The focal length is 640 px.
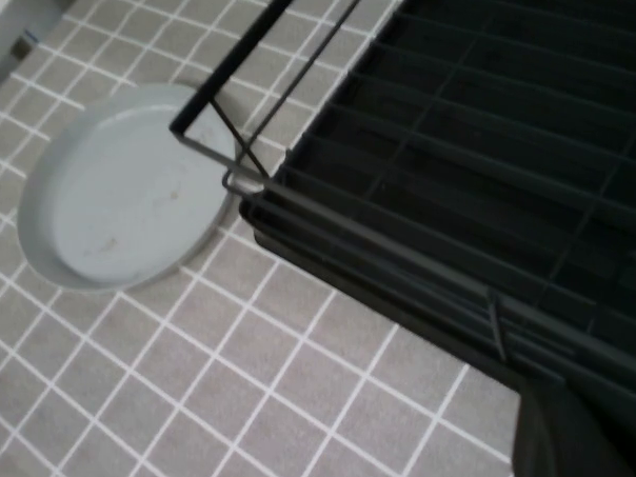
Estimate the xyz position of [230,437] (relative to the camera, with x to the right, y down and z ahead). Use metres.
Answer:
(-0.055, 0.124, 0.396)

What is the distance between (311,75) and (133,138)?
16.1cm

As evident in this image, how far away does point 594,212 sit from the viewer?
39.7 centimetres

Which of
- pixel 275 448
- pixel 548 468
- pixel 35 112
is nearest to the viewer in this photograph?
pixel 548 468

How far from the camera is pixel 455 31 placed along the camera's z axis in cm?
49.8

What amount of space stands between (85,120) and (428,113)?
0.302 metres

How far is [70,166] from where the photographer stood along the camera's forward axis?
552 millimetres

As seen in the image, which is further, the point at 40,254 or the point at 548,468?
the point at 40,254

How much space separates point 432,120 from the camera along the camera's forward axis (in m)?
0.463

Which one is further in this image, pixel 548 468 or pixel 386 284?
pixel 386 284

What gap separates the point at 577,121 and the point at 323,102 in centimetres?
18.8

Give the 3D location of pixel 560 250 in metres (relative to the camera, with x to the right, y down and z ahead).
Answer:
(0.147, 0.007, 0.392)

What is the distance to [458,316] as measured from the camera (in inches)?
15.21

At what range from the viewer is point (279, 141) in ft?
1.648

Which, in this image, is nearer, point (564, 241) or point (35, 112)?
point (564, 241)

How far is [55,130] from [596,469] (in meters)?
0.581

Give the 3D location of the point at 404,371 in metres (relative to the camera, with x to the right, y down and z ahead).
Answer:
(0.053, 0.081, 0.386)

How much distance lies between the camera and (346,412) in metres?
0.383

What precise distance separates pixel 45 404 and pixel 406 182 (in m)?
0.295

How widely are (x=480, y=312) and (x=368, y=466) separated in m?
0.112

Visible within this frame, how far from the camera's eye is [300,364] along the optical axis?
0.406 metres

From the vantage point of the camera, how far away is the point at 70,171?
549 mm

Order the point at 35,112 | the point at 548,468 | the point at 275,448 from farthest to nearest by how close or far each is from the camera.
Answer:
the point at 35,112 → the point at 275,448 → the point at 548,468
